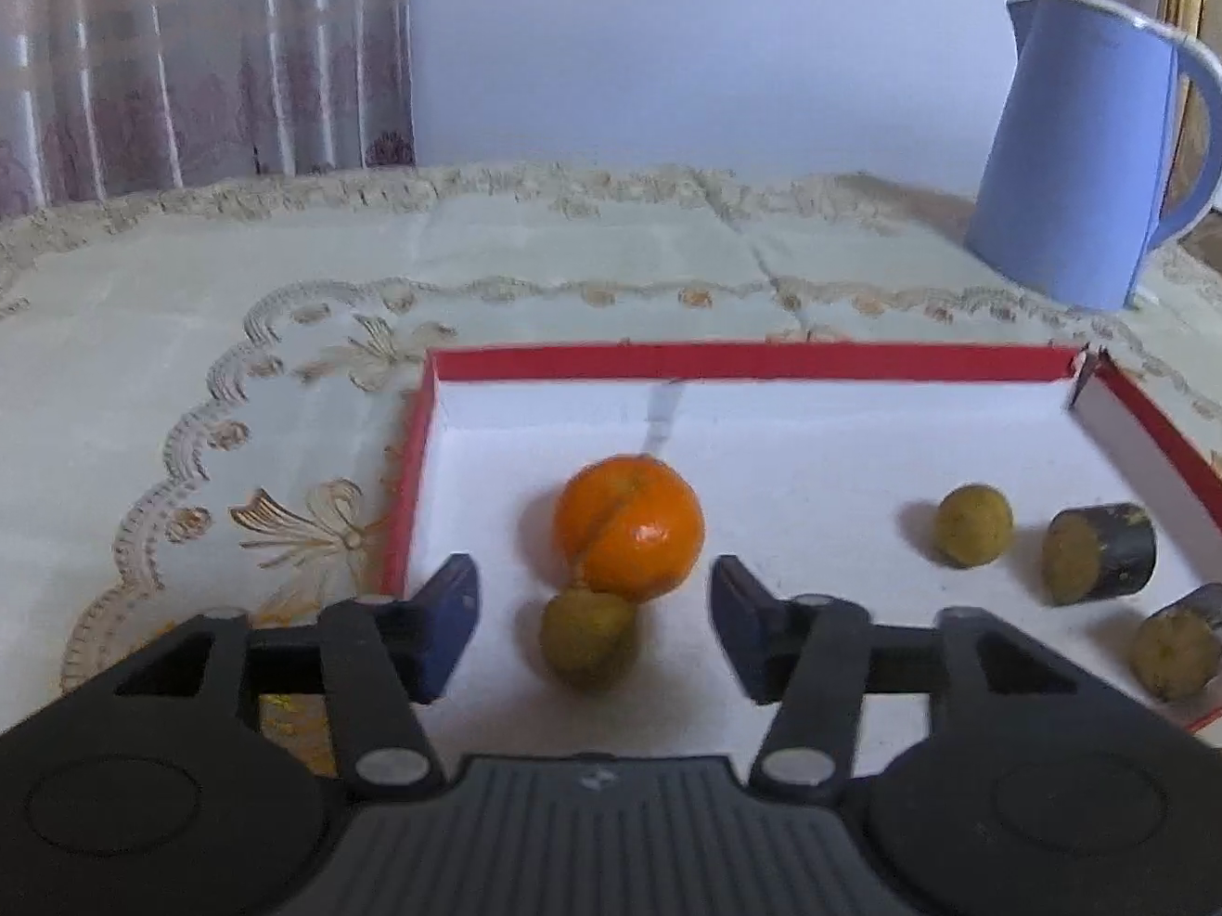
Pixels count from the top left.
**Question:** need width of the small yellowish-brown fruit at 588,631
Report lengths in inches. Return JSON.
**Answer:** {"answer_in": 1}

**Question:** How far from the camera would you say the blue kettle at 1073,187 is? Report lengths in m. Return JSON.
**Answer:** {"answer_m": 0.39}

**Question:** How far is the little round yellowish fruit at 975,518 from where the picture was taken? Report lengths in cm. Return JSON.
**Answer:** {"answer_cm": 20}

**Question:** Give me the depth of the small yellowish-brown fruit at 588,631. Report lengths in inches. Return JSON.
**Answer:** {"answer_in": 6}

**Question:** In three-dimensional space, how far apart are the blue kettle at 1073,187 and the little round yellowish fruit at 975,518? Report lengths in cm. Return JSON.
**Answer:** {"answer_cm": 34}

